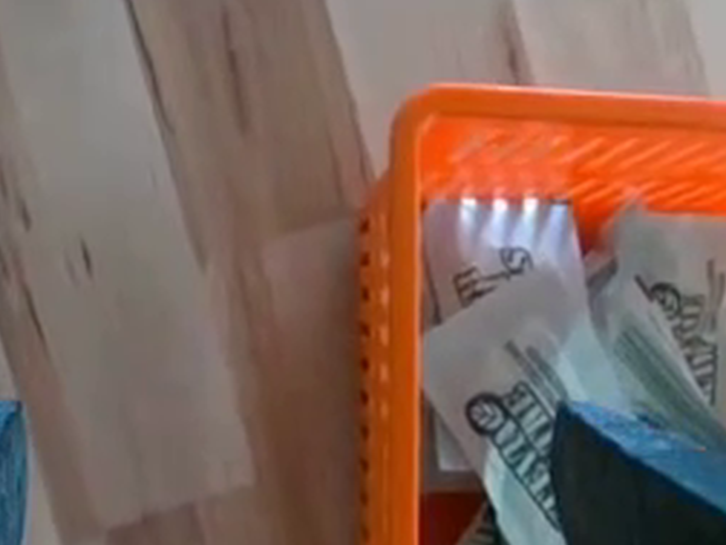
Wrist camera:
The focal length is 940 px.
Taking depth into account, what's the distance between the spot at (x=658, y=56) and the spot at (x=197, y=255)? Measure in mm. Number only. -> 122
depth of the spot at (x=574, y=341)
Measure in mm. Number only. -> 197
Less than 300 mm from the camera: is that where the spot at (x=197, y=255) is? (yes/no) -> yes
